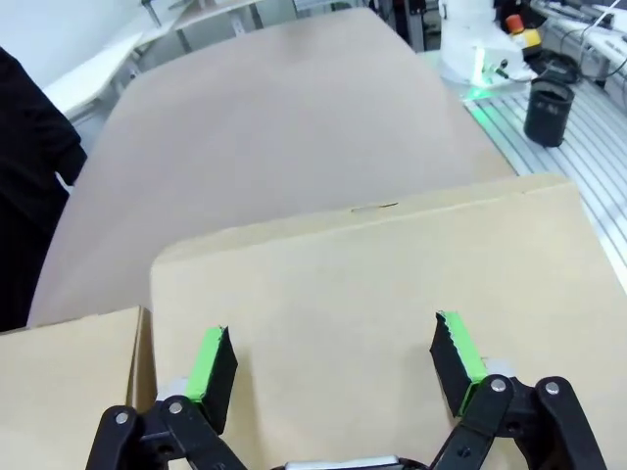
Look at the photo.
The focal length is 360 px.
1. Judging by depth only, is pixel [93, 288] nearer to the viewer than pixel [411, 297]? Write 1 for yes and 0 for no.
0
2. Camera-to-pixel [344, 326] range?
16.7 centimeters
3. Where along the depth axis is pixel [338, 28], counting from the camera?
63.0 centimeters
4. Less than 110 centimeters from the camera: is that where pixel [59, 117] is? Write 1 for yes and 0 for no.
1
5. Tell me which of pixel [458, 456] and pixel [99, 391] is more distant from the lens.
pixel [99, 391]
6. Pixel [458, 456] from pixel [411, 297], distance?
10.5 centimeters
